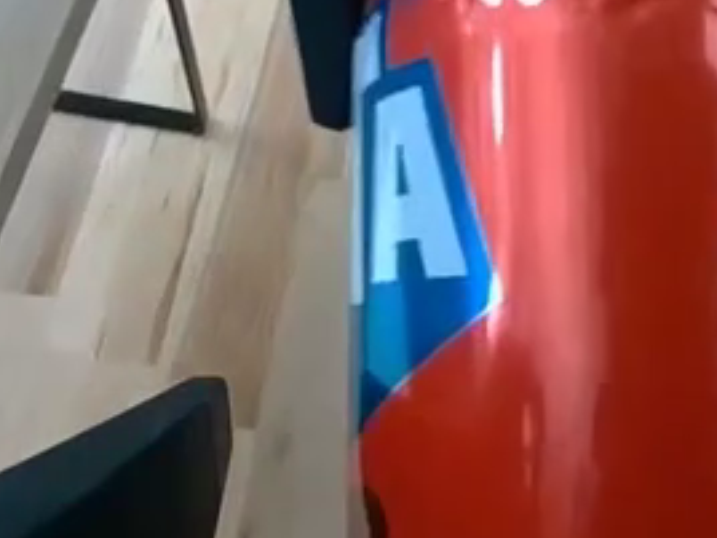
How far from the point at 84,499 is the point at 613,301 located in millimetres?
48

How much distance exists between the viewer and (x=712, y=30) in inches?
2.44

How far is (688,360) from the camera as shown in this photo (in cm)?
6.2

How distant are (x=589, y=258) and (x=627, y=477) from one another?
1.7 centimetres

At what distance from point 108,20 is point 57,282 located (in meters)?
0.137

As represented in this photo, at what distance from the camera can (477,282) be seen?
2.75 inches

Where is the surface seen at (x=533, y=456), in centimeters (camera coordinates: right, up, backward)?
(1.4, -1.5, -6.6)

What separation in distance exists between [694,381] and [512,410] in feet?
0.047

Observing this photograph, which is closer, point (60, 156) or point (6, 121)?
point (6, 121)

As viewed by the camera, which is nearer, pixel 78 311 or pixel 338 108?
pixel 338 108

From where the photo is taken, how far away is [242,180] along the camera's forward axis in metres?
0.398

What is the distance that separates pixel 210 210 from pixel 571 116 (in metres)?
0.336

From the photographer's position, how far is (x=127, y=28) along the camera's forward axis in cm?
43.2

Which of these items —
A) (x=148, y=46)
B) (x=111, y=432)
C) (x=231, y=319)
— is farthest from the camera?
(x=148, y=46)

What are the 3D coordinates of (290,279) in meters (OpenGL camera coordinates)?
(-0.028, -0.005, -0.378)

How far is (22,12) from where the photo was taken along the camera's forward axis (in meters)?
0.250

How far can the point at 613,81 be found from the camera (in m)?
0.064

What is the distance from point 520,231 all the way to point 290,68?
0.372 metres

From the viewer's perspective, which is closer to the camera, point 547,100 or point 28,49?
point 547,100

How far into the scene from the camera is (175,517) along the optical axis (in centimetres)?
9.3

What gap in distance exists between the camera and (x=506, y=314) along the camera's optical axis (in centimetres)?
6.8

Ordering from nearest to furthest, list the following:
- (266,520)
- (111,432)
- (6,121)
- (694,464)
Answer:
(694,464) → (111,432) → (6,121) → (266,520)

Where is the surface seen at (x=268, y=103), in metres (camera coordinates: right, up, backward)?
(-0.040, 0.078, -0.416)
